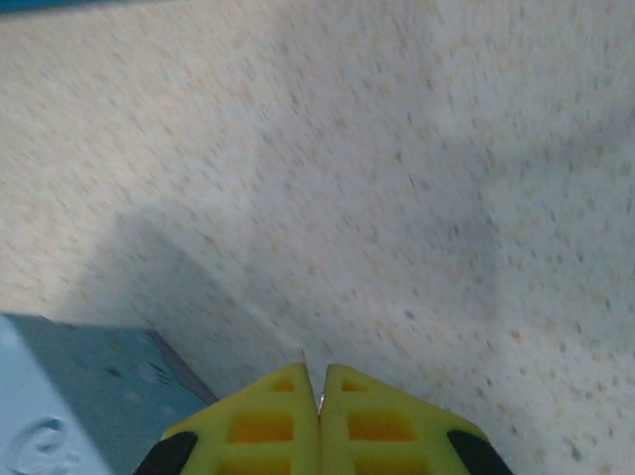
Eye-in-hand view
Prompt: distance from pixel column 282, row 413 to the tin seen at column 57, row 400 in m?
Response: 0.091 m

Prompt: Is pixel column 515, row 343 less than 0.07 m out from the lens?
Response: nope

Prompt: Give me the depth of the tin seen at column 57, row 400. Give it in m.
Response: 0.122 m

